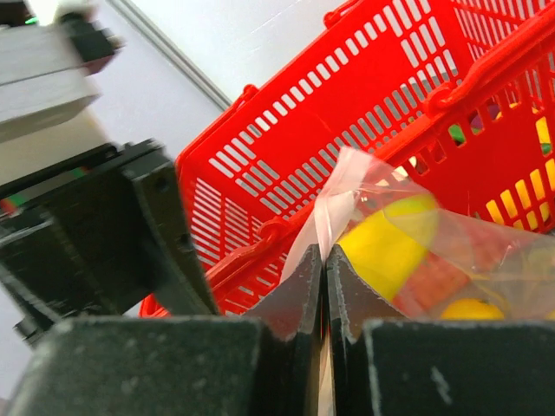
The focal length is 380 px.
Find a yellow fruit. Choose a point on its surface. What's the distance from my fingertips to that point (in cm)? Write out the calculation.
Where the fingertips would meet: at (324, 251), depth ~ 15.0 cm
Yellow fruit: at (466, 308), depth ~ 24.8 cm
Ahead = object depth - fingertip depth = 24.8 - 15.0 = 9.8 cm
Right of the fingertips ~ 9.3 cm
Down from the fingertips ~ 4.9 cm
Straight-line distance = sqrt(ahead**2 + right**2 + down**2) = sqrt(9.8**2 + 9.3**2 + 4.9**2) = 14.4 cm
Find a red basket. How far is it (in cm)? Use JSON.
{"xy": [421, 61], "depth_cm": 53.0}
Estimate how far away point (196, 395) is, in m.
0.030
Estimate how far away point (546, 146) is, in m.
0.321
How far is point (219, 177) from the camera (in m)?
0.551
